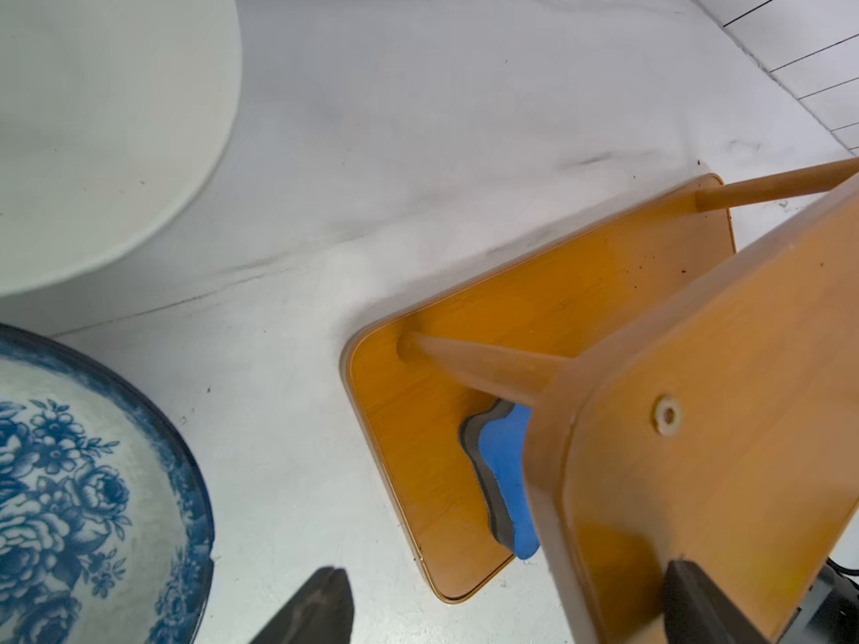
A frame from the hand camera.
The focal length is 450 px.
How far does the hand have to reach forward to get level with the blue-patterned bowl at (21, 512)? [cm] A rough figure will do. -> 4cm
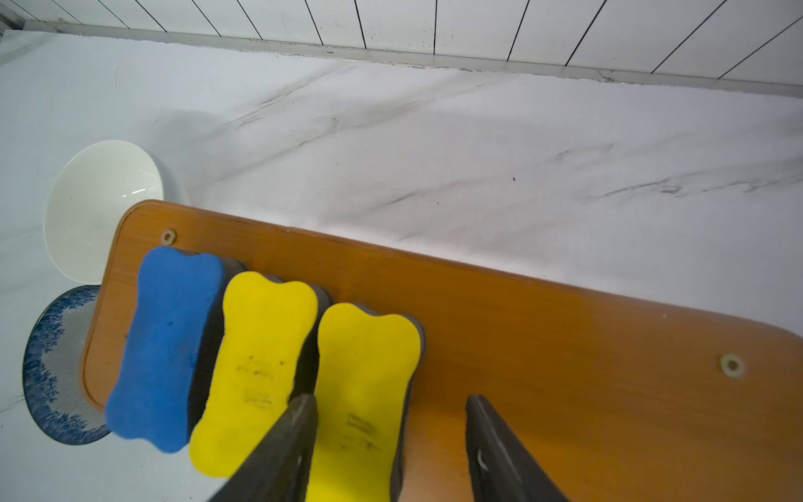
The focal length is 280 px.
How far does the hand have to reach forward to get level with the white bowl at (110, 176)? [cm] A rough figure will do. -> 24cm
